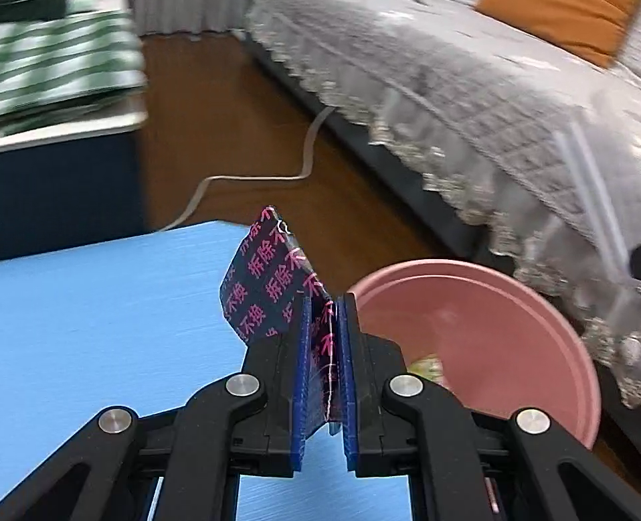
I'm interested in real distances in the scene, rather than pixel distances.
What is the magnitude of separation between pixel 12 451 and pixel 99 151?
20.5 centimetres

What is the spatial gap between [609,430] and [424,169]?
604mm

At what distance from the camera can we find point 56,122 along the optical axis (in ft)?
0.75

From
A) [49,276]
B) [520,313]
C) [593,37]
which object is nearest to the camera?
[49,276]

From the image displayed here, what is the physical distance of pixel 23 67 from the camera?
0.879 ft

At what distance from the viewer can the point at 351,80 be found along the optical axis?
0.89m

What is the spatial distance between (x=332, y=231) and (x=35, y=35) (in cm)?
64.5

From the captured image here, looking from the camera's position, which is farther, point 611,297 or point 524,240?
point 524,240

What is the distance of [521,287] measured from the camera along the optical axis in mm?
382

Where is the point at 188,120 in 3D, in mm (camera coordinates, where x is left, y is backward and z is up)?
(388, -1106, 399)

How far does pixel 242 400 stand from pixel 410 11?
3.147 feet

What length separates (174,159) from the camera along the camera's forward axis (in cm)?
95.0

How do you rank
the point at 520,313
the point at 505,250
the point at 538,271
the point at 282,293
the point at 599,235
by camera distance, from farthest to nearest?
the point at 505,250 > the point at 538,271 > the point at 520,313 > the point at 599,235 > the point at 282,293

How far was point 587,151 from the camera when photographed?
0.19m

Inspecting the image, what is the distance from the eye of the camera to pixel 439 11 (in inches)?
35.65

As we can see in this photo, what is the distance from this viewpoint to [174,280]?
28.6 centimetres

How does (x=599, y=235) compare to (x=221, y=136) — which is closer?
(x=599, y=235)

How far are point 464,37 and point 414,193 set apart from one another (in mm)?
328

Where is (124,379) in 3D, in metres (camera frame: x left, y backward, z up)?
(0.118, -0.223, -0.075)

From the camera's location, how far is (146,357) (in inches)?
9.34

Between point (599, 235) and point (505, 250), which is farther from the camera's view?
point (505, 250)

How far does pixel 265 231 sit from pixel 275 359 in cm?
5.7

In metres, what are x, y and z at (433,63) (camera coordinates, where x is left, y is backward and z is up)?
(-0.206, -0.660, 0.348)
